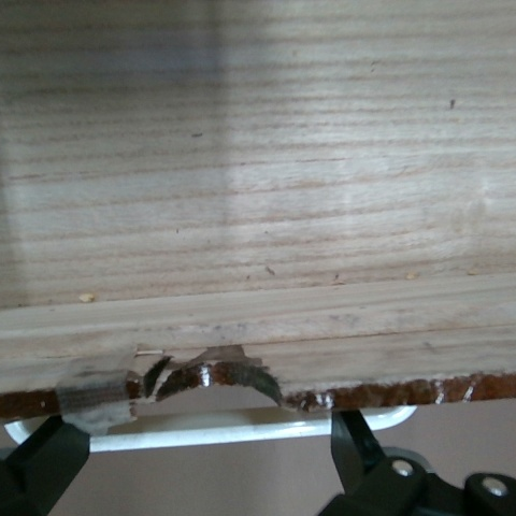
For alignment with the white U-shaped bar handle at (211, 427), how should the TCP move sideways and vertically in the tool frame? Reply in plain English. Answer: 0.0 centimetres right and 0.8 centimetres down should do it.
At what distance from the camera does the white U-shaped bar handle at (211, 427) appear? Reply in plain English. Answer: Its depth is about 17.4 centimetres.
